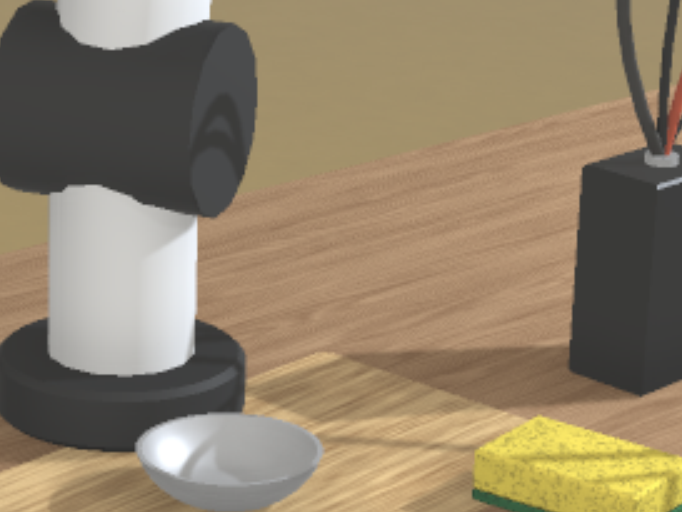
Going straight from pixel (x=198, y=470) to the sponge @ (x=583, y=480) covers 0.21m.
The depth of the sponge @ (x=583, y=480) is 1.48m.
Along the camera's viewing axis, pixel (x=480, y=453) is 1.51m out.
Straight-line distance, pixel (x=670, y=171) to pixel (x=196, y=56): 0.31m.
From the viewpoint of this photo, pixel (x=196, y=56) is 1.52m away.
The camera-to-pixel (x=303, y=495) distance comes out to 1.52m.
